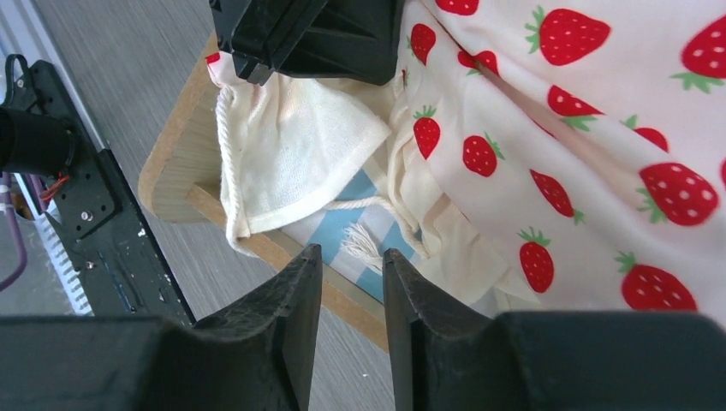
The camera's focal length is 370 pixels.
(1) Can you tell if the point at (x=303, y=274) is closer to the camera than the point at (x=234, y=225)? Answer yes or no.
Solution: Yes
(2) camera to the point at (x=334, y=44) distance pls
(in centimetres)
Solution: 15.8 centimetres
(3) How far from the camera would you say the point at (x=279, y=235) is, in centimetres?
Solution: 22.5 centimetres
(4) Is the point at (x=362, y=268) or is the point at (x=348, y=69) the farther one from the camera?
Solution: The point at (x=362, y=268)
(5) What's the camera depth reading for the point at (x=82, y=299), in centimetres?
Solution: 39.7 centimetres
(6) how far apart the point at (x=362, y=268) and the point at (x=234, y=225)
(in centimetres)
Solution: 7.9 centimetres
(7) Tell me the distance between the point at (x=279, y=235) and the point at (x=334, y=44). (in centimetres)
Solution: 11.6 centimetres
